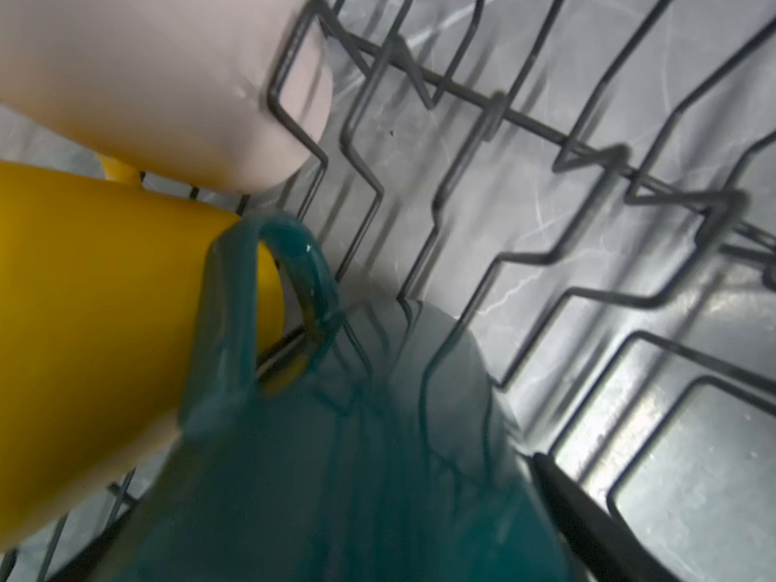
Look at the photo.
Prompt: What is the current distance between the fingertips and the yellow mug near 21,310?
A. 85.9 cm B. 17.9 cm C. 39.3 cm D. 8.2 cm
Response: D

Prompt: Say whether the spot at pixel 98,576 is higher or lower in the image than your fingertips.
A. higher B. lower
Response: B

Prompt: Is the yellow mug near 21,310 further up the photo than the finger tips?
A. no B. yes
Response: B

